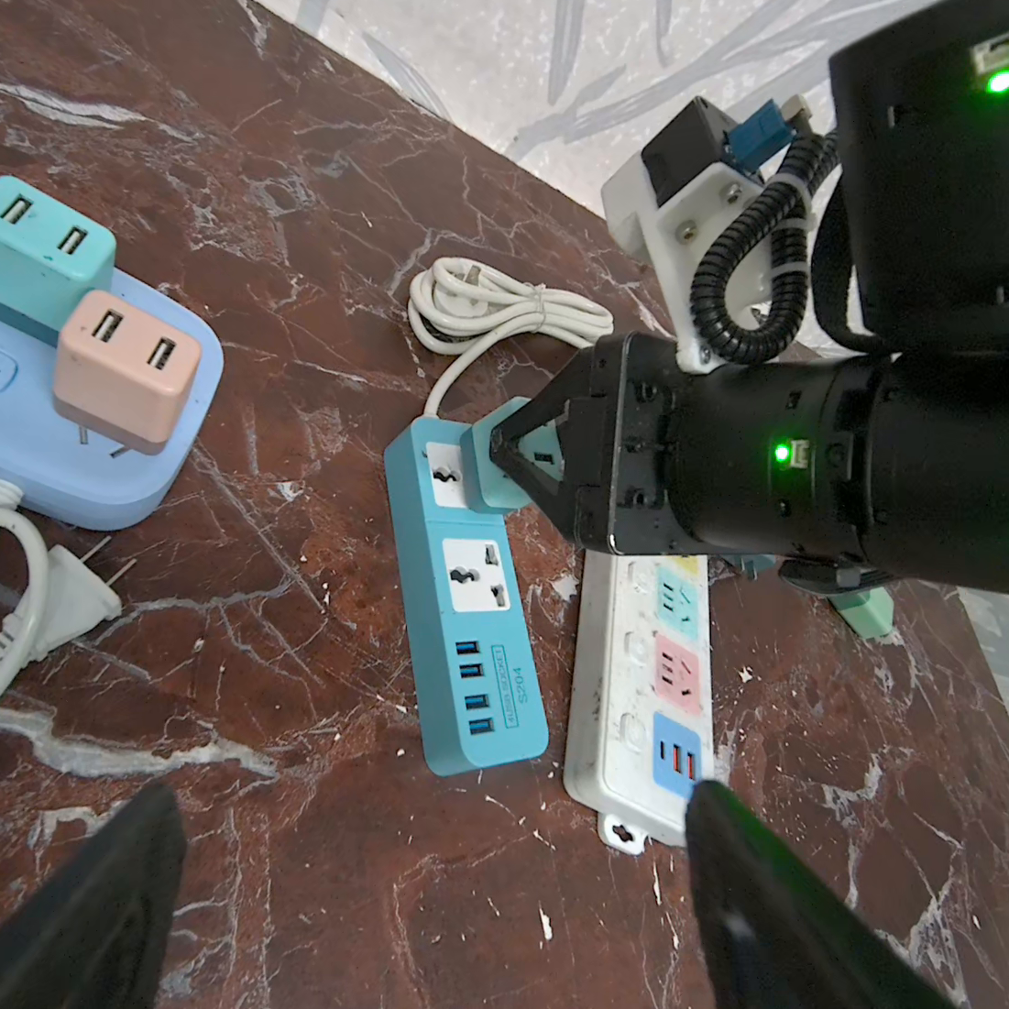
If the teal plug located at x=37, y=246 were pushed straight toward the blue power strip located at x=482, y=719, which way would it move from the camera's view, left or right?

Right

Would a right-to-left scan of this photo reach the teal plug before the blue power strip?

No

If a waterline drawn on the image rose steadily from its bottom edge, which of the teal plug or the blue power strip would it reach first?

The blue power strip

